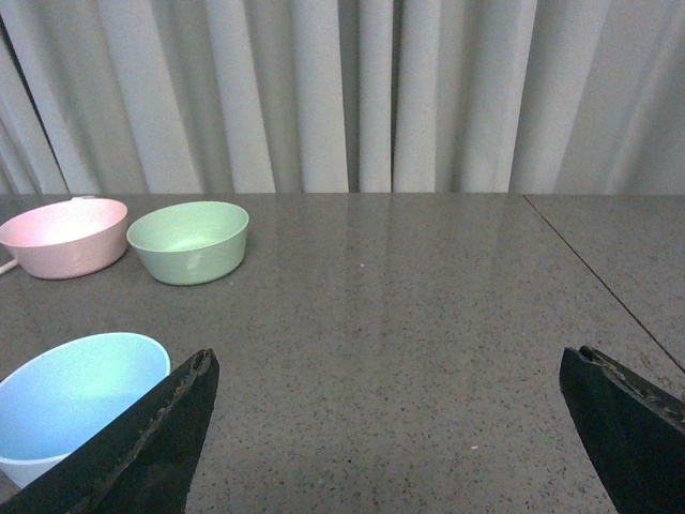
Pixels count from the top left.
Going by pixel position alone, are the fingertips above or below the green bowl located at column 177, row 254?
The fingertips appear below the green bowl located at column 177, row 254 in the picture.
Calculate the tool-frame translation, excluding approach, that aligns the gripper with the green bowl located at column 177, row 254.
Shift 6.2 inches left and 4.6 inches down.
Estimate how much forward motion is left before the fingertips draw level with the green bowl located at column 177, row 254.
10.2 inches ahead.
